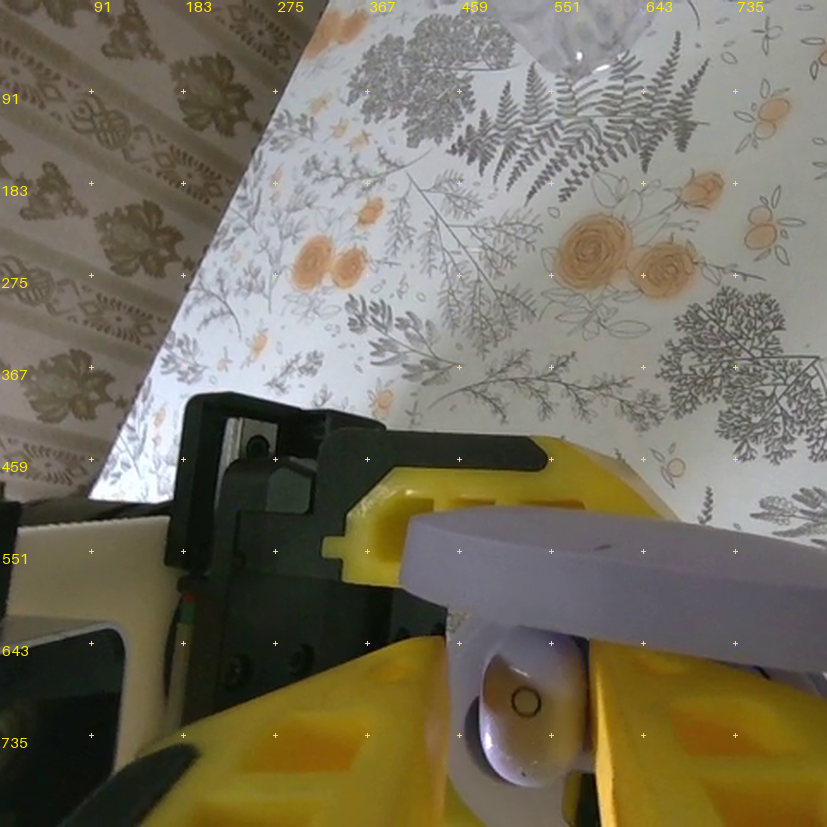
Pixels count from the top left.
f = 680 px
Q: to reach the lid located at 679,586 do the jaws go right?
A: Yes.
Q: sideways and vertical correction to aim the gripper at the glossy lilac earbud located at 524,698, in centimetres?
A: right by 0.1; down by 0.3
